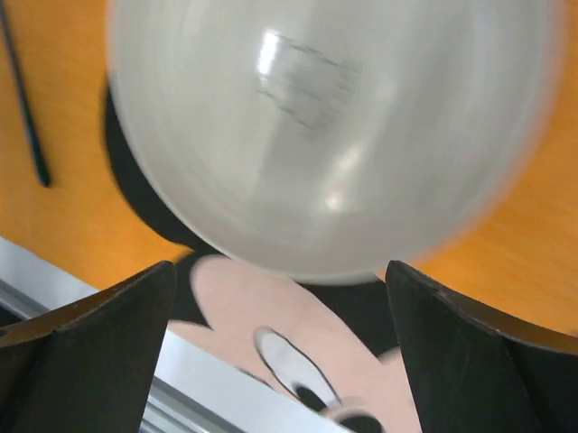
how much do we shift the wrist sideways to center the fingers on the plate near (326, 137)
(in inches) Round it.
1 inch right
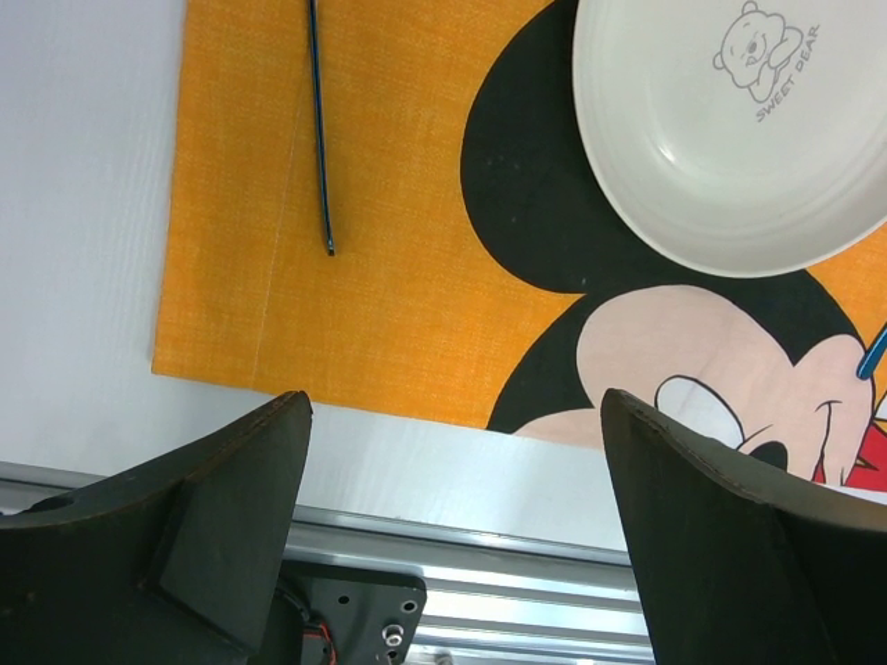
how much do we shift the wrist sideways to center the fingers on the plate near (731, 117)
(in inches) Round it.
5 inches right
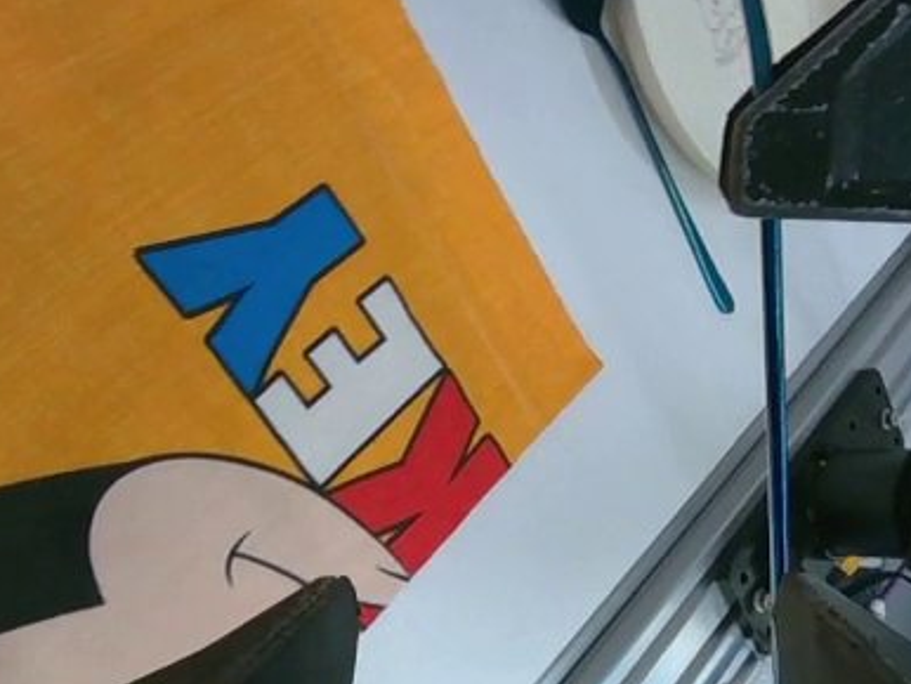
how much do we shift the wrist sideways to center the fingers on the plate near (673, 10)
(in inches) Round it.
2 inches right
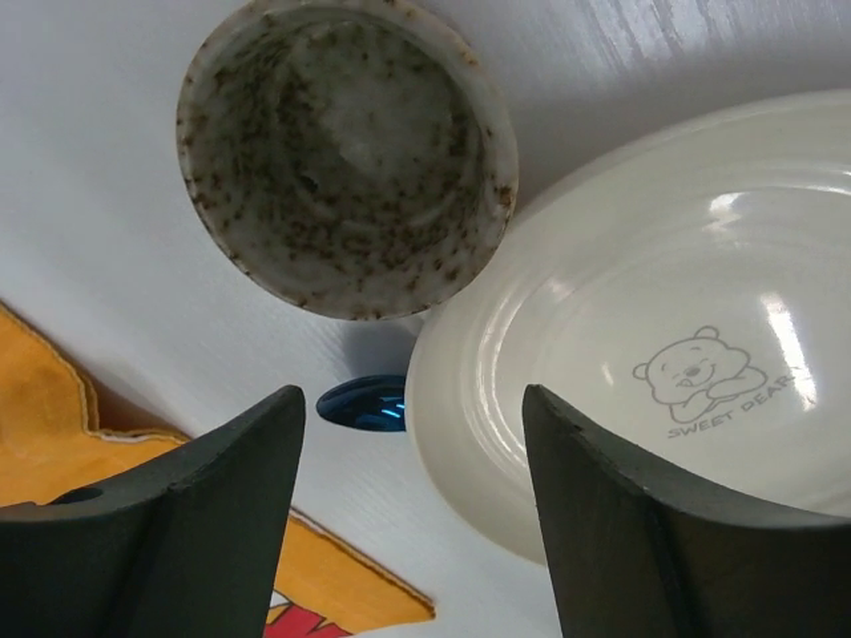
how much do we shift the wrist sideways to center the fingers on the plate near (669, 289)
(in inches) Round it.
3 inches right
